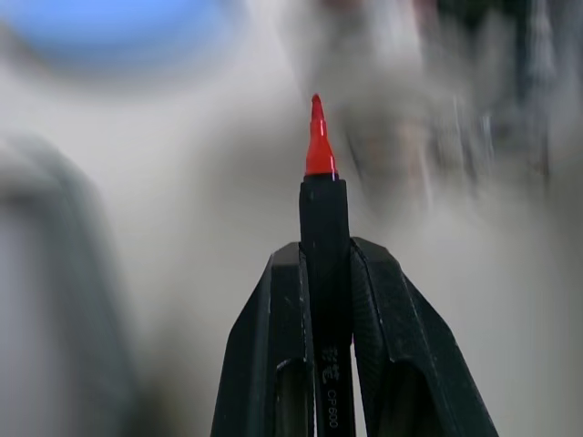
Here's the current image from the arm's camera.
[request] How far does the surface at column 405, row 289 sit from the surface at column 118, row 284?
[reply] 145mm
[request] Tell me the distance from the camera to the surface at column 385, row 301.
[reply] 67mm
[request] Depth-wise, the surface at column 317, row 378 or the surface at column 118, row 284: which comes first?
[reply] the surface at column 317, row 378
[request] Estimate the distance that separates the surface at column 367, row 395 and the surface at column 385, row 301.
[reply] 18mm
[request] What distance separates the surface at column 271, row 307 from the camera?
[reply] 68mm
